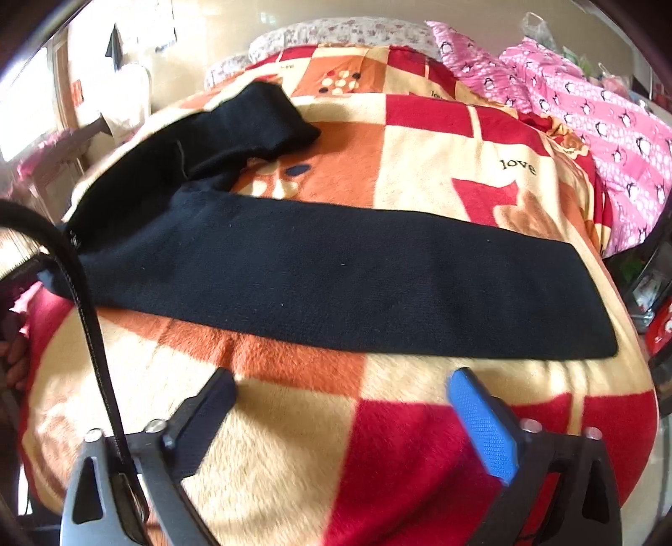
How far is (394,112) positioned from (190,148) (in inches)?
10.76

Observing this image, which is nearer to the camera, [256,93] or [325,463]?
[325,463]

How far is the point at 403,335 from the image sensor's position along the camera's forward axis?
123mm

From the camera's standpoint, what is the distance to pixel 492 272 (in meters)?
0.14

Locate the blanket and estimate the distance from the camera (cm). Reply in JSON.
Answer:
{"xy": [441, 177], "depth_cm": 24.3}

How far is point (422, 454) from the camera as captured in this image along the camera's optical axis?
9.2cm

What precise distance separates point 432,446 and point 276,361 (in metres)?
0.08

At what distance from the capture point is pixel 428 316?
0.13 m

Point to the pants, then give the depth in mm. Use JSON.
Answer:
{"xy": [336, 273], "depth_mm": 144}

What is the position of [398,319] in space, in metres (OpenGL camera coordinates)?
(0.031, -0.011, -0.128)

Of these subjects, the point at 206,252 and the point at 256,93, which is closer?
the point at 206,252

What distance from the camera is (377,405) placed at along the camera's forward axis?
0.352 feet

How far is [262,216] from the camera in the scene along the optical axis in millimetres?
179

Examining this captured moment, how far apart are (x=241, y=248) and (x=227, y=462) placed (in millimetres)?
126

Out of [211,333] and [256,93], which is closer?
[211,333]

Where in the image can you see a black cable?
[90, 328]

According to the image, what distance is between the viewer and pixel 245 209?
0.18 metres

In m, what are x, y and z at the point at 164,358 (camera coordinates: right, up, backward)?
(-0.099, -0.034, -0.121)

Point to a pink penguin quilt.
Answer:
(588, 105)

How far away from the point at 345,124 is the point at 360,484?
0.38 meters

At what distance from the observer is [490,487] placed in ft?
0.25
